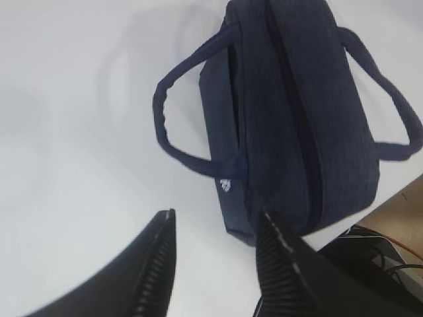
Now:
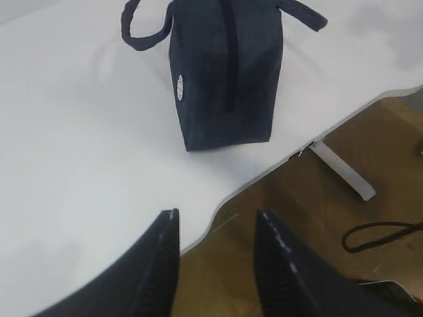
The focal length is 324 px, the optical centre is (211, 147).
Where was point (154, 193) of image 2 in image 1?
[190, 286]
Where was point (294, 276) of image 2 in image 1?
on the gripper
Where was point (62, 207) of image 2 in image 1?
hidden
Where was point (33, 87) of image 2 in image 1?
[32, 134]
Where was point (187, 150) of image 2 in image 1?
[223, 236]
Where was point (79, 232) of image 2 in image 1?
out of view
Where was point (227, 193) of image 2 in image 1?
hidden
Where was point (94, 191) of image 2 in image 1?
hidden
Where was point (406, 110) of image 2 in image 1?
out of view
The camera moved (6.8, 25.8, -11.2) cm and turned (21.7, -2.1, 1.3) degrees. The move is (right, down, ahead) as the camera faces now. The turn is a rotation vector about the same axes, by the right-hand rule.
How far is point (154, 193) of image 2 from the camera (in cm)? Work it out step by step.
Match in image 1: (190, 286)
Lens distortion: small
Corrected for the turn = (190, 286) rotated by (-21.7, 2.1, -1.3) degrees = (203, 470)
Disparity in y = 470 - 193 = 277 px
Pixels from centre = 470 - 147 = 323 px
Depth = (focal length * move down - pixels from centre * move ahead) / disparity = (324 * 25.8 - 323 * (-11.2)) / 277 = (8359.2 - (-3617.6)) / 277 = 11976.8 / 277 = 43.2 cm
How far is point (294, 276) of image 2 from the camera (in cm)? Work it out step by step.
Match in image 1: it moves with the camera, so can't triangulate
Depth ~ 7.6 cm
